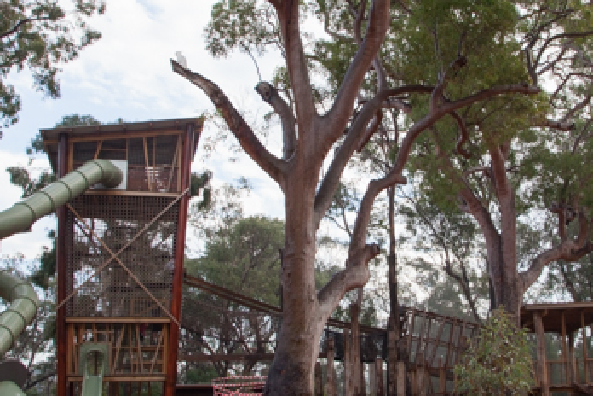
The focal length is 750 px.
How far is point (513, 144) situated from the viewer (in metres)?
23.4

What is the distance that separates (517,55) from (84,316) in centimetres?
1166

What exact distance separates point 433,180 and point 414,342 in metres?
5.63

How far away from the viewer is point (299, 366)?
33.8 feet

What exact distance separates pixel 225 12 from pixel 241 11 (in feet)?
1.12

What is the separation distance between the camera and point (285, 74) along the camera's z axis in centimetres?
1689

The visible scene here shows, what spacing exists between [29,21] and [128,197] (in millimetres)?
8175

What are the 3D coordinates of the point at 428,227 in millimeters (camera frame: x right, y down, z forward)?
(5897, 1327, 33115)

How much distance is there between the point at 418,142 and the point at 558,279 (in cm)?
2109

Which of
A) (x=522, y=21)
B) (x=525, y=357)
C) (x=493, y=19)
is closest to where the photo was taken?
(x=525, y=357)

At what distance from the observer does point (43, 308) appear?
33139mm

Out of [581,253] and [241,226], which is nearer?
[581,253]

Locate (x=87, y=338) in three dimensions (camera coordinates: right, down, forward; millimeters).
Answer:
(-4810, 3263, 18237)

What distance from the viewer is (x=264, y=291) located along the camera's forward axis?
33516 mm

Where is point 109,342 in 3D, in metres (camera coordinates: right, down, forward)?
(-4.33, 3.37, 18.33)

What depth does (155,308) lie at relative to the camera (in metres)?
18.5

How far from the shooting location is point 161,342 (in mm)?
18623

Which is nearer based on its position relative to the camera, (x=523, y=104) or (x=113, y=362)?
(x=523, y=104)

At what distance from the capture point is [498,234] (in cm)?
2074

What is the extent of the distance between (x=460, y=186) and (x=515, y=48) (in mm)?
6920

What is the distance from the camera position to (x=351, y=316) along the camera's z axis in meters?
21.3

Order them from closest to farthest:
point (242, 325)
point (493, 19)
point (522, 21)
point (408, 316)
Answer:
point (493, 19), point (522, 21), point (408, 316), point (242, 325)
